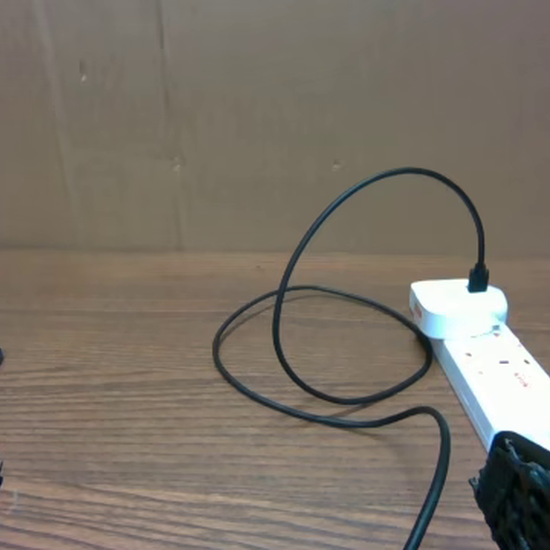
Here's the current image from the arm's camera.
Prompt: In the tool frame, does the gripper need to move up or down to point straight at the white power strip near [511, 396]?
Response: down

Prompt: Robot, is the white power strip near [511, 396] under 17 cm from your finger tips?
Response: no

